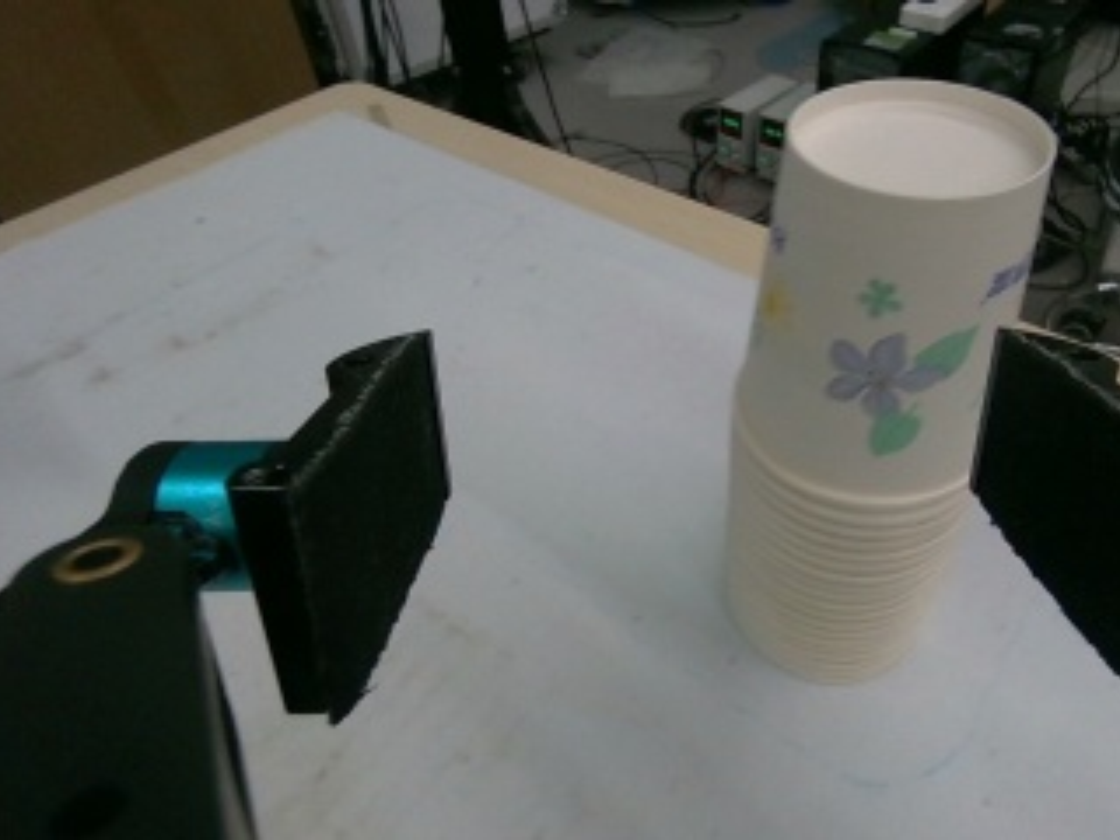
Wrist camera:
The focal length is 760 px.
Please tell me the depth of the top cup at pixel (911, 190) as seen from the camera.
~15.1 centimeters
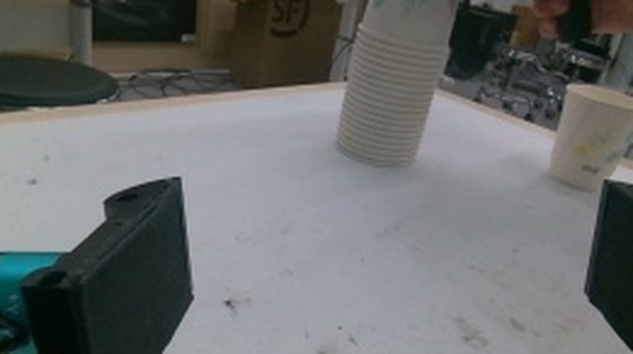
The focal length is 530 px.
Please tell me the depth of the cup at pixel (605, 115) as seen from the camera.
~44.0 centimeters
